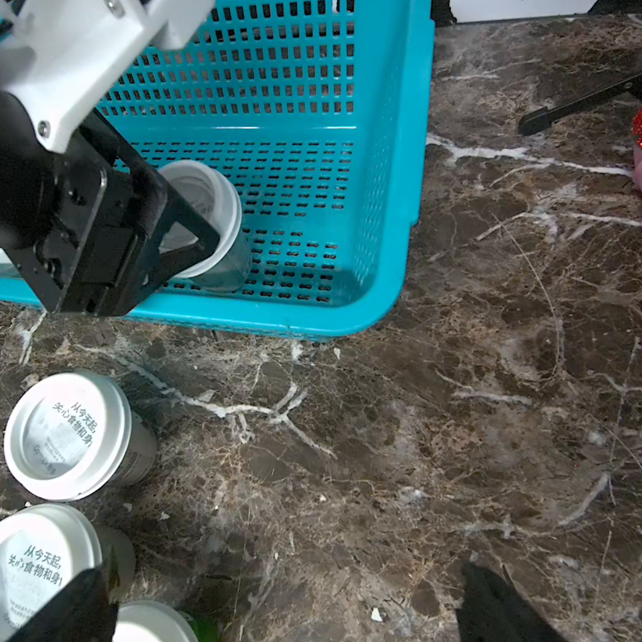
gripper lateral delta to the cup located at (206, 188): left 49 millimeters
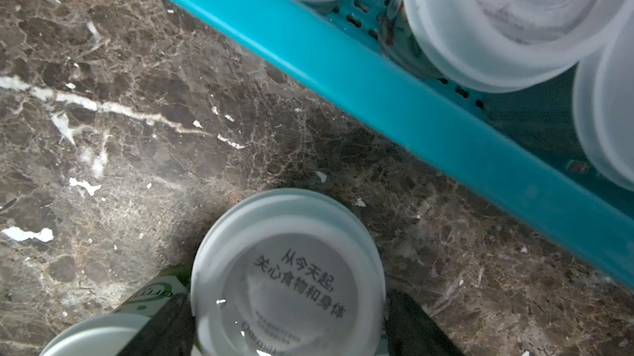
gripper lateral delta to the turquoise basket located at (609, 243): right 76 millimeters
